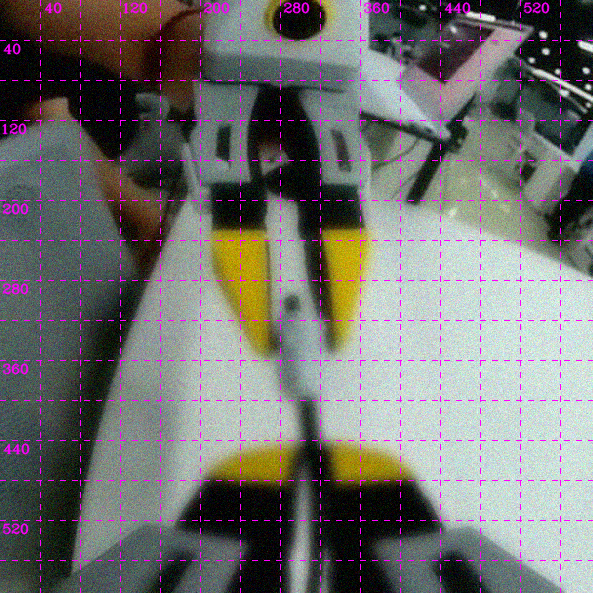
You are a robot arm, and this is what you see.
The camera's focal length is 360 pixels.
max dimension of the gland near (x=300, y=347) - 1.3 inches
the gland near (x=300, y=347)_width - 0.7 inches
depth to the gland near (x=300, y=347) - 5.0 inches
